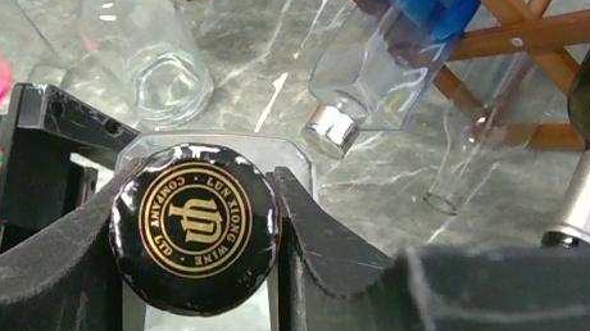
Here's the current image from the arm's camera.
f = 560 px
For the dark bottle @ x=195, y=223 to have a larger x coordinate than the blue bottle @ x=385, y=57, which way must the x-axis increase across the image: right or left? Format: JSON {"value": "left"}
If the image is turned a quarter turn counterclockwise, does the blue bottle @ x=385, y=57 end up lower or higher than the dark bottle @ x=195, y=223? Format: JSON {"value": "higher"}
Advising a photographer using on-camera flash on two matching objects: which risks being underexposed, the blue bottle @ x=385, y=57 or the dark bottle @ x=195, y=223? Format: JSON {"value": "the blue bottle"}
